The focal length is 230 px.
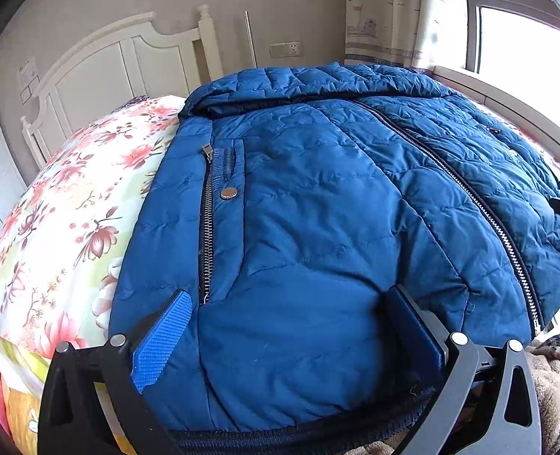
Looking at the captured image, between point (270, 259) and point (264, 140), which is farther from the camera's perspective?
point (264, 140)

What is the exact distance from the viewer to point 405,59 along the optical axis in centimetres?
51.5

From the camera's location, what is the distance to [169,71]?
0.91m

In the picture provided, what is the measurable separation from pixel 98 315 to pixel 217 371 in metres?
0.11

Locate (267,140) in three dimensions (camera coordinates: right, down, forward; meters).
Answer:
(-0.012, -0.084, 0.215)

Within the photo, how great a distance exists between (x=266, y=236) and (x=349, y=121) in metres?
0.18

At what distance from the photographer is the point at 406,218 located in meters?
0.12

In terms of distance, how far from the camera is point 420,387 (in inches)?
2.73

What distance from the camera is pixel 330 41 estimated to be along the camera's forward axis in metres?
0.96

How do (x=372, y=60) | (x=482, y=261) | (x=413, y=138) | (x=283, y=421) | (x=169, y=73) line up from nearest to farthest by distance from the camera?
(x=283, y=421) < (x=482, y=261) < (x=413, y=138) < (x=372, y=60) < (x=169, y=73)

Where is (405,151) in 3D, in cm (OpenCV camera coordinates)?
(10.9, -6.7, 17.5)

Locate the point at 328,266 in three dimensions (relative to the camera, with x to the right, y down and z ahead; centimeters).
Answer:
(2.4, 2.0, 11.3)

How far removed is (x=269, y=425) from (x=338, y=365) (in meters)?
0.04

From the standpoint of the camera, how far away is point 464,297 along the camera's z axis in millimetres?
85

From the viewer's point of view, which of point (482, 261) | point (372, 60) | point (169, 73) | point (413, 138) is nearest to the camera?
point (482, 261)

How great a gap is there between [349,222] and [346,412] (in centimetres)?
10.0

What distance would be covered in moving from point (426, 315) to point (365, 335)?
0.03 m

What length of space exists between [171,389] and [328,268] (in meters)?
0.10

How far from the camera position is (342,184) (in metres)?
0.15

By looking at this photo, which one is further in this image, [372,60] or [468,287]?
[372,60]

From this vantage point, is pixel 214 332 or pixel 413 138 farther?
pixel 413 138

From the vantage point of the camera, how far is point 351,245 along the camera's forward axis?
119 millimetres

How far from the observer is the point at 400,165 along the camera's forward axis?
0.527 feet
